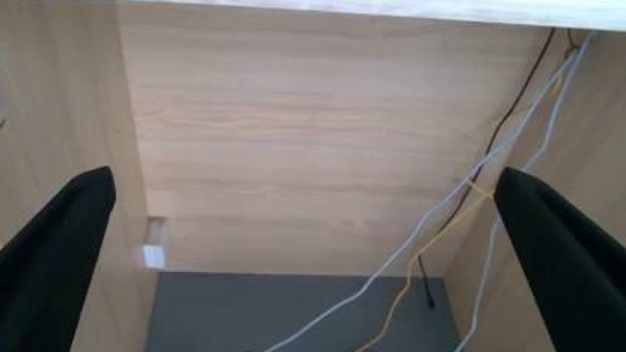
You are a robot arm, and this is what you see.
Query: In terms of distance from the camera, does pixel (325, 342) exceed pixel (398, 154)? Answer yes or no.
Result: Yes.
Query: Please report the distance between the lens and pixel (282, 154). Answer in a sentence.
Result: It's about 84.0 centimetres away.
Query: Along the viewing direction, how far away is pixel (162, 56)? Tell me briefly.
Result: Estimated at 66.7 centimetres.
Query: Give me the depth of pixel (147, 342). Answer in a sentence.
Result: Pixel (147, 342) sits about 96.3 centimetres away.
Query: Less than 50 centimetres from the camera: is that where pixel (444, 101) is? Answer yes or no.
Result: No.
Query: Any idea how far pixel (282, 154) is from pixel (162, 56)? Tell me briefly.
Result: Straight line: 26.5 centimetres.
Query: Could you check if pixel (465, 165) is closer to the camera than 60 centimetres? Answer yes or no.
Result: No.
